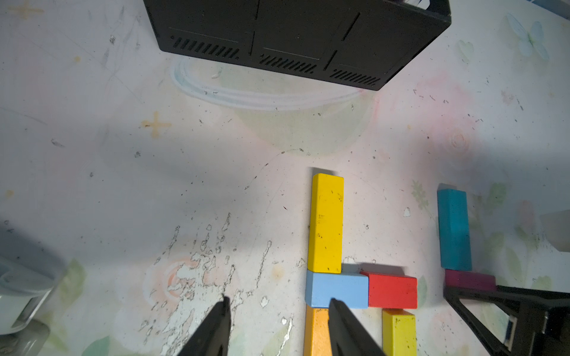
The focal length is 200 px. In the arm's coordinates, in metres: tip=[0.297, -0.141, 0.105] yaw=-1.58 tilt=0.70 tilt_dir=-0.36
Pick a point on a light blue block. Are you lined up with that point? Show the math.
Light blue block: at (345, 287)
Where the gripper would land if it went straight down: (251, 263)
Gap right in the image: about 0.088 m
Gap up in the image: about -0.021 m
Image right, in the arm's axes = (cos(yaw), sin(yaw)) = (cos(-1.58), sin(-1.58)) = (-0.009, -1.000)
Image up, in the arm's axes = (-sin(yaw), cos(yaw)) = (1.000, -0.009)
Move = gap right * image right + gap up * image up = 0.088 * (-0.009, -1.000) + (-0.021) * (1.000, -0.009) = (-0.022, -0.088) m
Target = tip + move = (0.297, -0.141) + (-0.022, -0.088) = (0.275, -0.229) m
Length of the move = sqrt((-0.022)^2 + (-0.088)^2) = 0.091 m
Lined up (within 0.02 m)? 0.091 >= 0.02, so no
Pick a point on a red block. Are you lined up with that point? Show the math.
Red block: at (392, 291)
Where the gripper would land if it went straight down: (251, 263)
Gap right in the image: about 0.142 m
Gap up in the image: about -0.029 m
Image right, in the arm's axes = (cos(yaw), sin(yaw)) = (cos(-1.58), sin(-1.58)) = (-0.009, -1.000)
Image up, in the arm's axes = (-sin(yaw), cos(yaw)) = (1.000, -0.009)
Move = gap right * image right + gap up * image up = 0.142 * (-0.009, -1.000) + (-0.029) * (1.000, -0.009) = (-0.030, -0.142) m
Target = tip + move = (0.297, -0.141) + (-0.030, -0.142) = (0.267, -0.283) m
Length of the move = sqrt((-0.030)^2 + (-0.142)^2) = 0.145 m
Lined up (within 0.02 m)? 0.145 >= 0.02, so no
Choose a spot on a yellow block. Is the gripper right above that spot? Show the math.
Yellow block: at (325, 231)
Where the gripper would land if it went straight down: (251, 263)
Gap right in the image: about 0.069 m
Gap up in the image: about 0.027 m
Image right, in the arm's axes = (cos(yaw), sin(yaw)) = (cos(-1.58), sin(-1.58)) = (-0.009, -1.000)
Image up, in the arm's axes = (-sin(yaw), cos(yaw)) = (1.000, -0.009)
Move = gap right * image right + gap up * image up = 0.069 * (-0.009, -1.000) + 0.027 * (1.000, -0.009) = (0.026, -0.069) m
Target = tip + move = (0.297, -0.141) + (0.026, -0.069) = (0.323, -0.210) m
Length of the move = sqrt(0.026^2 + (-0.069)^2) = 0.074 m
Lined up (within 0.02 m)? 0.074 >= 0.02, so no
